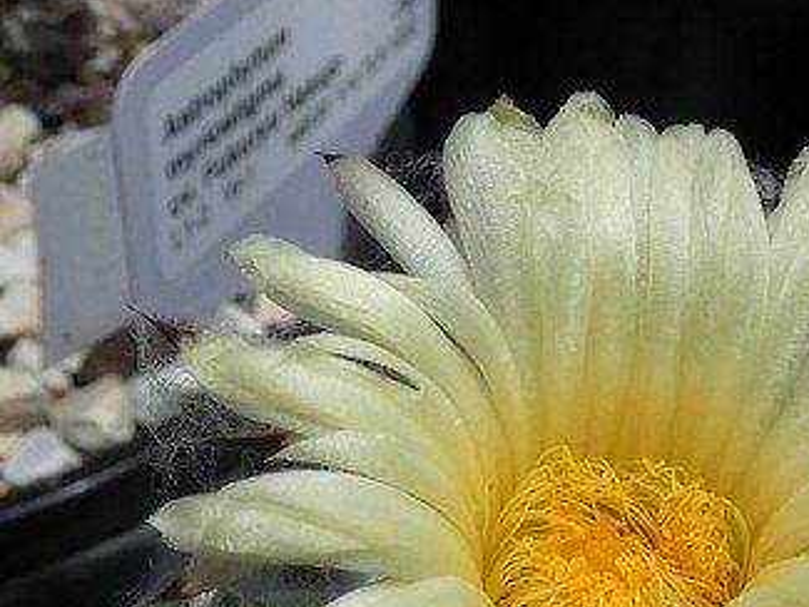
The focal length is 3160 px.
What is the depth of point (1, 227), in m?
0.309
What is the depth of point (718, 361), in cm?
18.5
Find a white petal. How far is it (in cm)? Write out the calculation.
Location: (551, 257)
Opposite edges: (511, 105), (588, 444)
Size in the image = √((588 − 511)² + (444 − 105)²) = 348 px
Actual size ≈ 2.0 cm
Depth = focal length × actual size / size in the image = 3160 × 2.0 / 348 = 18.2 cm
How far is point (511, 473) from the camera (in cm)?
19.1
